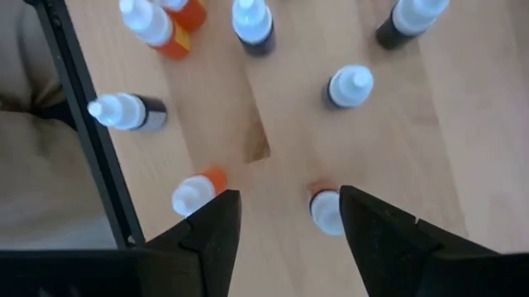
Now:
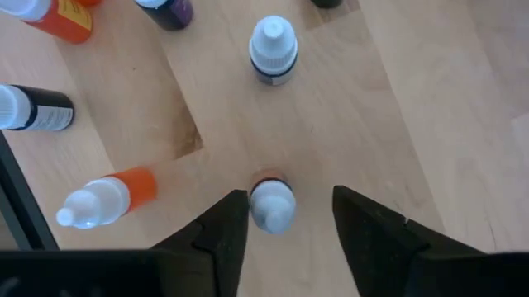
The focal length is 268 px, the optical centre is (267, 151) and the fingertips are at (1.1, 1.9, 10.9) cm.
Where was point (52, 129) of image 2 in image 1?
[149, 129]
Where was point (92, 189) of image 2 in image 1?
[192, 184]
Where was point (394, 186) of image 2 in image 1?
[431, 206]
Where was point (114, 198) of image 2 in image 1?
[207, 193]
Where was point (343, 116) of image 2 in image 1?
[393, 143]
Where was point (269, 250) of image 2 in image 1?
[315, 248]
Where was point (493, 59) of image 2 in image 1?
out of view
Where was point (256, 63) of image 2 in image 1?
[332, 96]
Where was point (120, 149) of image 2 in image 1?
[199, 150]
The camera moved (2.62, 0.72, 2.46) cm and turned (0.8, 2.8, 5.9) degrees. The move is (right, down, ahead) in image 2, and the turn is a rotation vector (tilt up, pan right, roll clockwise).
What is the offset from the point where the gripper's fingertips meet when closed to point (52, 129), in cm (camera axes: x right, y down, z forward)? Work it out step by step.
In image 1: (149, 129)
Lens distortion: small
Without the rotation = (149, 129) rotated by (-0.8, -2.8, -5.9) degrees = (132, 145)
Shift in x = 132 − 52 = 80 px
Pixels from centre = 132 − 267 = -135 px
Depth = (focal length × move right − pixels from centre × move ahead) / shift = (268 × 2.62 − (-135) × 2.46) / 80 = (702.16 − (-332.1)) / 80 = 1034.26 / 80 = 12.9 cm
Right of the camera ≈ -10.5 cm
Down from the camera ≈ -1.1 cm
Offset = (right, down, depth) − fingertips = (-10.5, -1.1, 12.9) − (1.1, 1.9, 10.9) = (-11.6, -3.0, 2.0) cm
Between the fingers? no
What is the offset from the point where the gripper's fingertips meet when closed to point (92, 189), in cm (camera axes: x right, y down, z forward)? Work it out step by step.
In image 1: (192, 184)
Lens distortion: small
Without the rotation = (192, 184) rotated by (-0.8, -2.8, -5.9) degrees = (182, 197)
Shift in x = 182 − 92 = 90 px
Pixels from centre = 182 − 267 = -85 px
Depth = (focal length × move right − pixels from centre × move ahead) / shift = (268 × 2.62 − (-85) × 2.46) / 90 = (702.16 − (-209.1)) / 90 = 911.26 / 90 = 10.1 cm
Right of the camera = (x − centre x) × depth / focal length = (92 − 267) × 10.1 / 268 = -6.6 cm
Down from the camera = (y − centre y) × depth / focal length = (189 − 151) × 10.1 / 268 = 1.4 cm
Offset = (right, down, depth) − fingertips = (-6.6, 1.4, 10.1) − (1.1, 1.9, 10.9) = (-7.7, -0.5, -0.8) cm
Between the fingers? no
